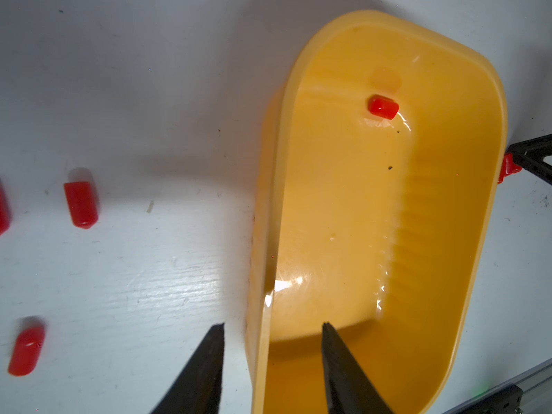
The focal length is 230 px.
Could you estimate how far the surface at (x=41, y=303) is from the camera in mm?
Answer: 134
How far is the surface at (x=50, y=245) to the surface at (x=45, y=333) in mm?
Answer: 52
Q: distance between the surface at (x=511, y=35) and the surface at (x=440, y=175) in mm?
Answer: 175
